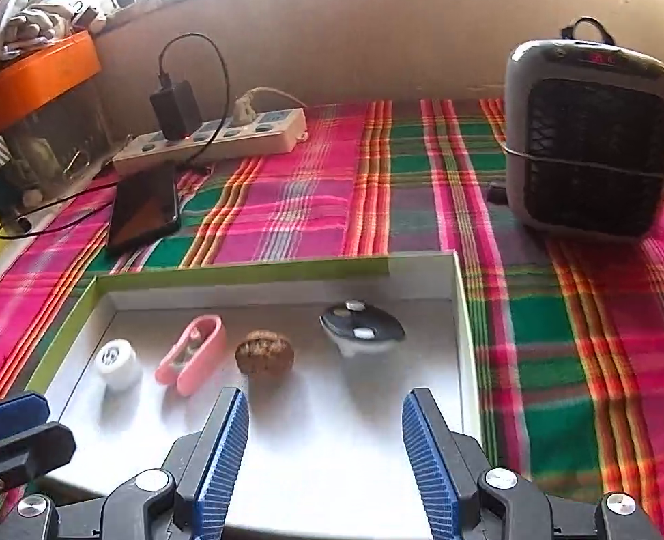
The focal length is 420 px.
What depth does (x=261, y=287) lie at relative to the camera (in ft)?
0.821

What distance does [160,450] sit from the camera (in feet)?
0.631

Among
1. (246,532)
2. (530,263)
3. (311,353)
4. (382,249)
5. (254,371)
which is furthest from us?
(382,249)

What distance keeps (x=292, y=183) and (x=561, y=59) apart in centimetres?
24.8

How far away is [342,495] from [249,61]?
555mm

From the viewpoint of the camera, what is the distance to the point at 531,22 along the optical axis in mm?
428

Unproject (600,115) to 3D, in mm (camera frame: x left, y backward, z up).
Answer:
(-157, -197, 92)

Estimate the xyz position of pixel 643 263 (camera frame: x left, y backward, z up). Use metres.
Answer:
(-0.216, -0.232, 0.008)

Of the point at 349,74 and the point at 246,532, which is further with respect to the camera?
the point at 349,74

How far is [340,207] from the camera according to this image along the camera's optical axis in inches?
13.15

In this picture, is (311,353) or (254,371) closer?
(254,371)

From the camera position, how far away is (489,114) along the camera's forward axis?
45.0cm

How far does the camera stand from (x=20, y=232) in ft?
1.490

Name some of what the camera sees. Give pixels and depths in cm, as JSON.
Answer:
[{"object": "small black-and-white gadget", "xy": [362, 330], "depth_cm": 20.6}, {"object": "grey heater", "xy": [589, 139], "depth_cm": 20.9}, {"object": "orange bin", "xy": [28, 82], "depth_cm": 40.7}]

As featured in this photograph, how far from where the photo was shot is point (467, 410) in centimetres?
17.0

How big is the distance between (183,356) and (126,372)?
0.125 feet

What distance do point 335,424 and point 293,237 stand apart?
0.160 m

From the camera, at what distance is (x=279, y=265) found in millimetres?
238
